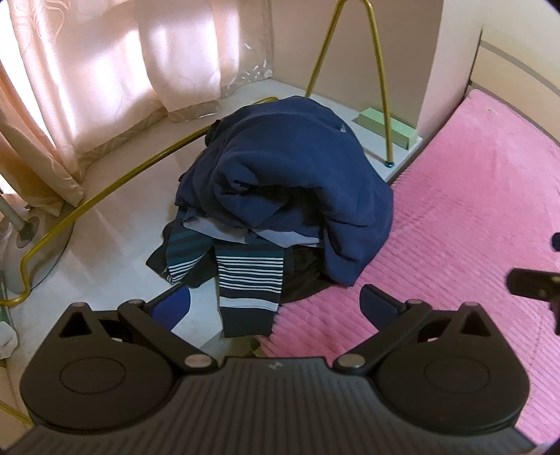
**Which lies at a shorter distance from the camera: the surface at column 420, row 91 or the surface at column 265, row 88?**
It's the surface at column 420, row 91.

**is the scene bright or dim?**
it's bright, with plenty of light across the scene.

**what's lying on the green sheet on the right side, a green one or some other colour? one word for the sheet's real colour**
pink

**Of the two, the spot at column 115, row 224 and the striped garment at column 248, row 283, which one is farther back?**
The spot at column 115, row 224 lies farther out.

**Can you tell how far the surface at column 148, row 297 is from the camera?**
Estimated at 45.6cm.

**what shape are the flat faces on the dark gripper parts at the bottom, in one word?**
round

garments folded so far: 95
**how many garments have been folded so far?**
95 garments have been folded so far.

